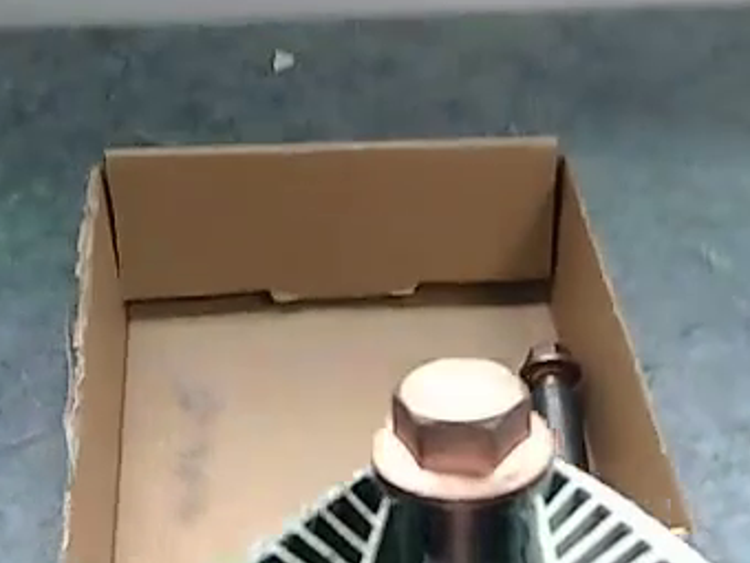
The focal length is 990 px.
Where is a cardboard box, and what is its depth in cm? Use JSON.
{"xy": [265, 288], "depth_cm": 34.2}
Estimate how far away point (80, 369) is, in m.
0.262
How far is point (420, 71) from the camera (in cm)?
44.3
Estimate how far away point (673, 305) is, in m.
0.372
